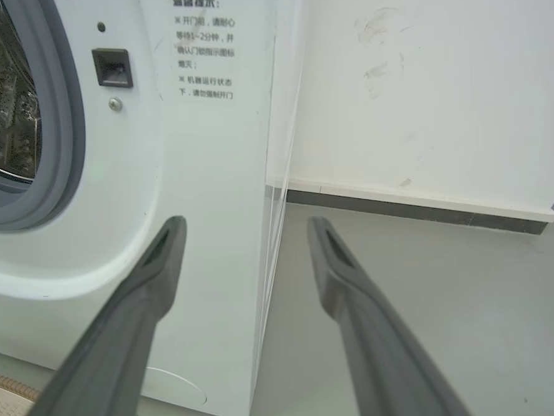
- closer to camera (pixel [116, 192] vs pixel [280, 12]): pixel [280, 12]
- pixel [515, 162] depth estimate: 78.4 centimetres
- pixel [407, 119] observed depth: 76.0 centimetres
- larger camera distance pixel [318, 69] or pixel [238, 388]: pixel [318, 69]
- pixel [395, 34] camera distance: 66.9 centimetres
